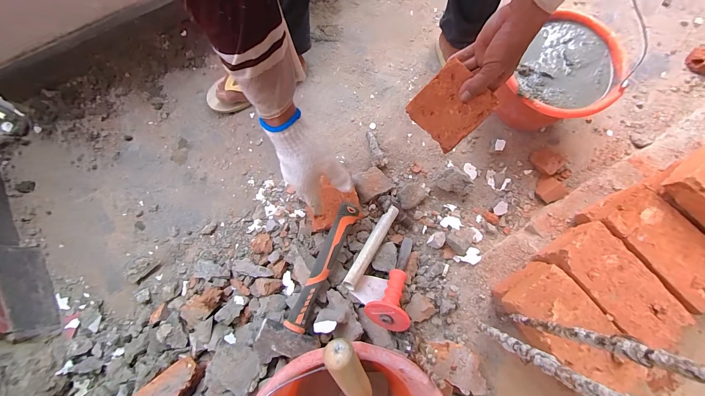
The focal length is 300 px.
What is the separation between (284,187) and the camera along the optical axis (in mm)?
695

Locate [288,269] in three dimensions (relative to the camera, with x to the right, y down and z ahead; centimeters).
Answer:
(-13.0, 14.4, 60.7)

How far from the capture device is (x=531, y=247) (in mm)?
597

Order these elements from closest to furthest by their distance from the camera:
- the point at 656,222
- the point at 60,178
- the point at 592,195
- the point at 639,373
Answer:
1. the point at 639,373
2. the point at 656,222
3. the point at 592,195
4. the point at 60,178

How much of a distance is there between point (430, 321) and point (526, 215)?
0.316 metres

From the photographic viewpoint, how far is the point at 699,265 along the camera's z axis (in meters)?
0.476

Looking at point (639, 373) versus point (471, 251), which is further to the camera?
point (471, 251)

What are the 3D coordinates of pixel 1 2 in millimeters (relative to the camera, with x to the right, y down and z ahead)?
(-665, -370, 571)

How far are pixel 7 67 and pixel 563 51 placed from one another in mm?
1183

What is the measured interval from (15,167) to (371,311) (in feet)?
2.922

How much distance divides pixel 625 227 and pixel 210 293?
2.440ft

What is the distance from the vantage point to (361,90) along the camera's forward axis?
76.2cm

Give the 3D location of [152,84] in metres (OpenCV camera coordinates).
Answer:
(-0.508, -0.288, 0.763)

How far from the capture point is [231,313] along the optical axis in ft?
1.871

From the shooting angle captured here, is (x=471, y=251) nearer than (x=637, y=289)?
No

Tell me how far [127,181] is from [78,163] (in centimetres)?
13.3

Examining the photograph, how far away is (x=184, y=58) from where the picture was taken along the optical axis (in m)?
0.780

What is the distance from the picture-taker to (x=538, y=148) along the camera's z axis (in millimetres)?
707

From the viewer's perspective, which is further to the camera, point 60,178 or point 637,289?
point 60,178

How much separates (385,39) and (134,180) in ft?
2.341

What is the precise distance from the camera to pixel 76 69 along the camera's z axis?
29.29 inches

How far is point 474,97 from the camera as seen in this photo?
0.440 metres

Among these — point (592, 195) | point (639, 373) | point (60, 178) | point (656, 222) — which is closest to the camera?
point (639, 373)
